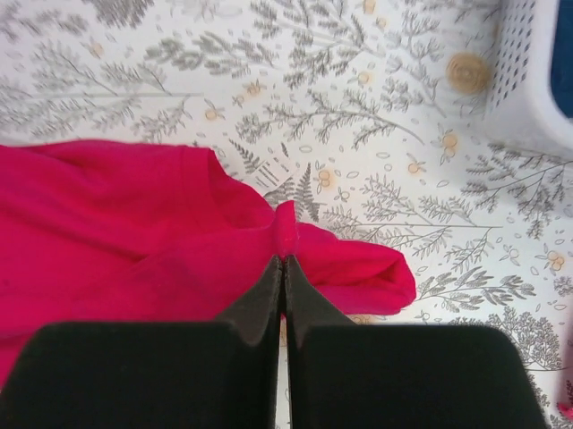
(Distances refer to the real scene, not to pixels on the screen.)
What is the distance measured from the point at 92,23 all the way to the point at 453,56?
311 mm

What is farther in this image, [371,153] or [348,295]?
[371,153]

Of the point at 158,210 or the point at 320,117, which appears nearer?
the point at 158,210

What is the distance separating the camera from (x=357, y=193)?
296mm

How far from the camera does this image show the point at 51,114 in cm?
27.8

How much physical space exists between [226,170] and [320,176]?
0.255 ft

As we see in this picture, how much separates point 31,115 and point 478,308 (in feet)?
1.313

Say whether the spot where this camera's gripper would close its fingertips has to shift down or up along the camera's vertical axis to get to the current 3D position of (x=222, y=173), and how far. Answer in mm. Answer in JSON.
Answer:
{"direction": "up", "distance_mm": 53}

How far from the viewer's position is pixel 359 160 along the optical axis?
0.978ft

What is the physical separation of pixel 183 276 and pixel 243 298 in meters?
0.132

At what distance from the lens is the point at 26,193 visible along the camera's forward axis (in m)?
0.238

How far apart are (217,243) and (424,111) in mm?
220

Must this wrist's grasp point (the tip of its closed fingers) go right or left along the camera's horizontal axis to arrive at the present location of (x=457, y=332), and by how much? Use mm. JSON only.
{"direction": "right", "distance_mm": 18}

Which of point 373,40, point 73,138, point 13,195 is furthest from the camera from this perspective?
point 373,40

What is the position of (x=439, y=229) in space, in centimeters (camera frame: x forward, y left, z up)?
(30.0, -13.0, -0.9)

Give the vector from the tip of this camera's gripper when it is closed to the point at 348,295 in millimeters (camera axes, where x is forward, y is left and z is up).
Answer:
(93, -44, -34)

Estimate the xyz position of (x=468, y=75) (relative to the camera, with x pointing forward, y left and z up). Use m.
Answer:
(0.313, -0.163, 0.129)

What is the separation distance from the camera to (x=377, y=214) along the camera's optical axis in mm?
296

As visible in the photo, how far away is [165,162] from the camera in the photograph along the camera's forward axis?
0.821 feet

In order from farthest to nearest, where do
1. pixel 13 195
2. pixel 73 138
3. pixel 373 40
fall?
pixel 373 40 → pixel 73 138 → pixel 13 195

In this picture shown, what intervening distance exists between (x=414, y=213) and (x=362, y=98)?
0.108 meters

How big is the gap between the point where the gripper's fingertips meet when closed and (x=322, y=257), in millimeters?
83

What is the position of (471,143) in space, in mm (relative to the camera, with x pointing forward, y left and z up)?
(308, -163, 66)

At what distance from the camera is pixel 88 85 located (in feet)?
0.927

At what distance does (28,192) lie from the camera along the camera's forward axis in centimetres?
23.8

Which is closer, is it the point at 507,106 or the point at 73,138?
the point at 507,106

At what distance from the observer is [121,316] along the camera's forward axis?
23.9cm
